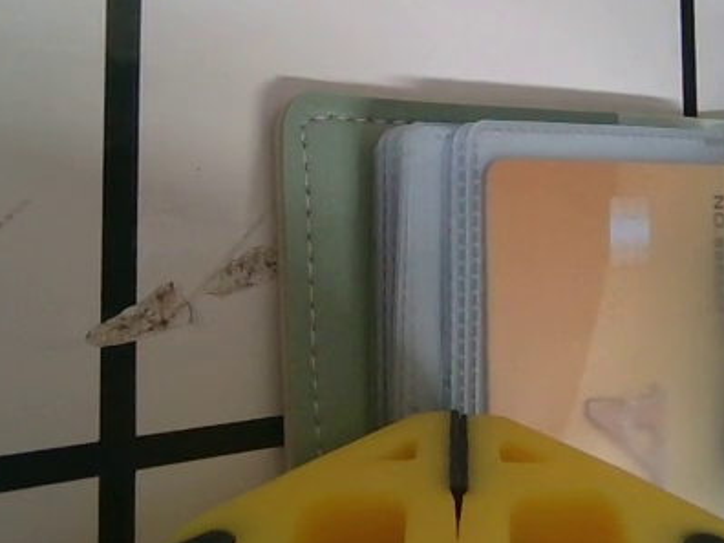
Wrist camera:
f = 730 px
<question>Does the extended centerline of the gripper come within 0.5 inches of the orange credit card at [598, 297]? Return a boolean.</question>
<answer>false</answer>
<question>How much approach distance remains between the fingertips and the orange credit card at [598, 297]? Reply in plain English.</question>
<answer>0.8 inches forward.</answer>
